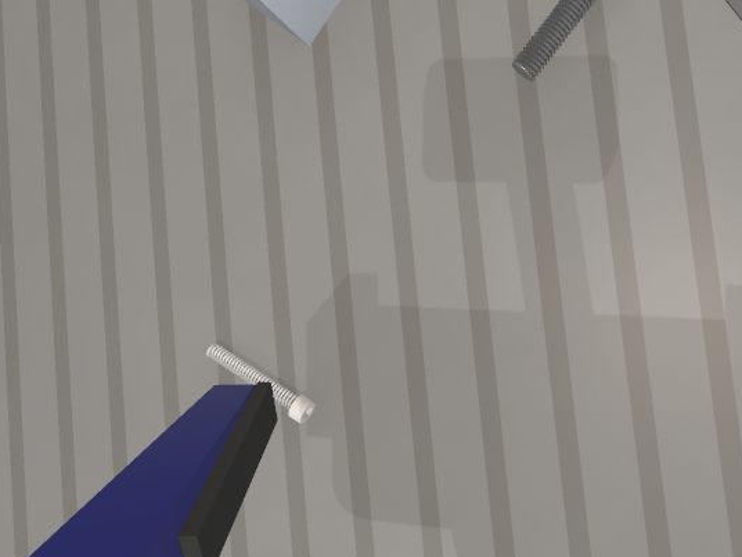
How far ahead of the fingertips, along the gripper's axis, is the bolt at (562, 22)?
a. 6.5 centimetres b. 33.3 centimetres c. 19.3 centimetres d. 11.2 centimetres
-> d
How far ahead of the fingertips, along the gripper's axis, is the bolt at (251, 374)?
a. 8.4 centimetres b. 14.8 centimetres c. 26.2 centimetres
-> a
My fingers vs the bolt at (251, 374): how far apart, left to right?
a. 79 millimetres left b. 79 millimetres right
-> a
